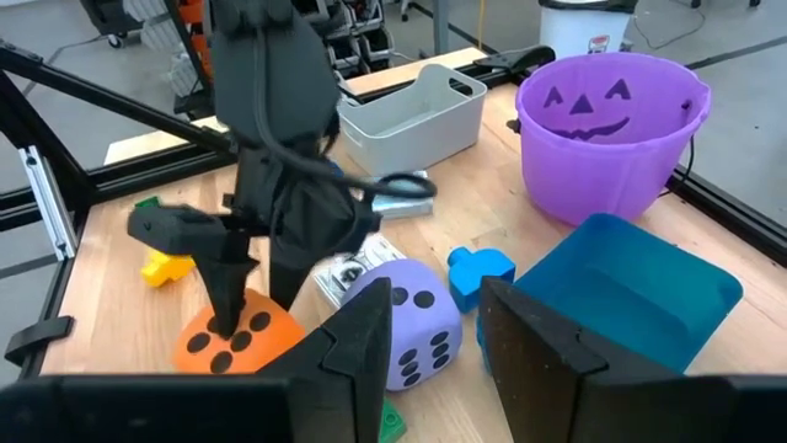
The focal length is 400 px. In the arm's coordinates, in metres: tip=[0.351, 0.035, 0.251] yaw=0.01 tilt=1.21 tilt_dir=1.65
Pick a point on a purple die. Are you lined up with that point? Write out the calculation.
Purple die: at (427, 319)
Going straight down, the gripper lands: below the picture
Gap right in the picture ≈ -0.015 m
Gap up in the picture ≈ 0.107 m
Picture right, in the arm's axes = (cos(yaw), sin(yaw)) = (cos(0.01), sin(0.01)) = (1.000, 0.010)
Picture up, in the arm's axes = (-sin(yaw), cos(yaw)) = (-0.010, 1.000)
Move = gap right · picture right + gap up · picture up = -0.015 · (1.000, 0.010) + 0.107 · (-0.010, 1.000) = (-0.016, 0.107) m
Target = tip + move = (0.351, 0.035) + (-0.016, 0.107) = (0.335, 0.142) m
Length of the move = √((-0.016)² + 0.107²) = 0.108 m
Lined up (within 0.02 m)? 0.108 ≥ 0.02, so no
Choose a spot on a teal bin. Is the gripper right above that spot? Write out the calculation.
Teal bin: at (643, 293)
Going straight down, the gripper lands: below the picture
Gap right in the picture ≈ 0.190 m
Gap up in the picture ≈ 0.170 m
Picture right, in the arm's axes = (cos(yaw), sin(yaw)) = (cos(0.01), sin(0.01)) = (1.000, 0.010)
Picture up, in the arm's axes = (-sin(yaw), cos(yaw)) = (-0.010, 1.000)
Move = gap right · picture right + gap up · picture up = 0.190 · (1.000, 0.010) + 0.170 · (-0.010, 1.000) = (0.188, 0.172) m
Target = tip + move = (0.351, 0.035) + (0.188, 0.172) = (0.539, 0.207) m
Length of the move = √(0.188² + 0.172²) = 0.255 m
Lined up (within 0.02 m)? 0.255 ≥ 0.02, so no
